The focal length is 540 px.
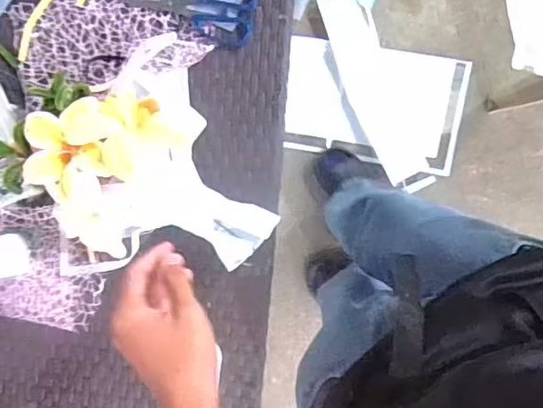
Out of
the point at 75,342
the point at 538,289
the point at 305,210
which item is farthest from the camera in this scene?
the point at 305,210

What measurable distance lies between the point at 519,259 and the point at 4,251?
618 millimetres

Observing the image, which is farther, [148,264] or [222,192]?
[222,192]

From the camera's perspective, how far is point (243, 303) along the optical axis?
687 millimetres

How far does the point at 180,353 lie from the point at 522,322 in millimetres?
262

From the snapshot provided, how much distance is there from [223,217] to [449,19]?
3.955 feet

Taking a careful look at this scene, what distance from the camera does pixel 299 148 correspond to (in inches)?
57.14

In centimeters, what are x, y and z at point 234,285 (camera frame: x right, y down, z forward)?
(-4.8, 10.5, 68.9)

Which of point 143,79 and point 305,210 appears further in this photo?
point 305,210

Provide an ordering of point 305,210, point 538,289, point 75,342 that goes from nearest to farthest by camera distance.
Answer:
1. point 538,289
2. point 75,342
3. point 305,210

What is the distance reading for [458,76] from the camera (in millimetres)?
1500

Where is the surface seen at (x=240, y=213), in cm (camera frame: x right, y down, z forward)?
(-3.8, 1.1, 64.9)

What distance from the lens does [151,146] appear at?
1.958 ft

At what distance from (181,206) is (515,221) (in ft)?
3.473

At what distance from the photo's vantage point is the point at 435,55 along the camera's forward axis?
4.997 ft

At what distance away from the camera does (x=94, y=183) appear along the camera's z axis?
594 mm

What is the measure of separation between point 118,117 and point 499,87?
1.183 m

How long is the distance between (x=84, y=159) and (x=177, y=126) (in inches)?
5.65

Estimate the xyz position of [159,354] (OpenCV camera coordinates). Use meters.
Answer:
(-0.084, 0.113, 0.397)

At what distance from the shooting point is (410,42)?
1547 mm

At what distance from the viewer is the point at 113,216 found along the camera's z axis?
636 millimetres

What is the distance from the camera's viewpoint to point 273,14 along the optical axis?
71.6cm
